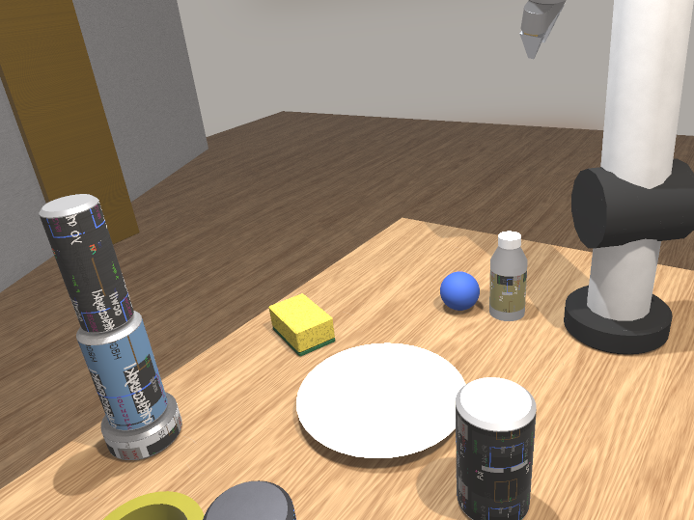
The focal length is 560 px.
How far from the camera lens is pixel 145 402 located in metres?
0.597

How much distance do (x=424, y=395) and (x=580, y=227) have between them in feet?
0.933

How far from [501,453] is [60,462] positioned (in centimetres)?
48.4

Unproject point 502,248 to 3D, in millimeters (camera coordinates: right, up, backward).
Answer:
(209, 15, -753)

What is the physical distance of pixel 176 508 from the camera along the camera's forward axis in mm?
495

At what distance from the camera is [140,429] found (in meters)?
0.607

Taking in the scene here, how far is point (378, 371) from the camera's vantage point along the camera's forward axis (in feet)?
2.319

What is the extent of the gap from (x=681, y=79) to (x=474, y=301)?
1.201 feet

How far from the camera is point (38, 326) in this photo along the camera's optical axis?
2576 mm

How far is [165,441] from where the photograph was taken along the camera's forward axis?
2.033ft

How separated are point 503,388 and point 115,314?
378mm

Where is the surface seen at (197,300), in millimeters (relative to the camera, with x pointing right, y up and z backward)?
(-713, -194, -2650)

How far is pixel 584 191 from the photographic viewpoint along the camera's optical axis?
0.675 metres

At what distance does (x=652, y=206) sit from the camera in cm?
62.4

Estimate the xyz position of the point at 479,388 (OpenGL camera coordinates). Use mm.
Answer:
(115, -112, -487)

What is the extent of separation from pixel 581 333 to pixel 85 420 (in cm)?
180.2

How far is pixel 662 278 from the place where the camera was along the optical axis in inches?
33.40

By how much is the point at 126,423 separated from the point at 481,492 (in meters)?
0.372
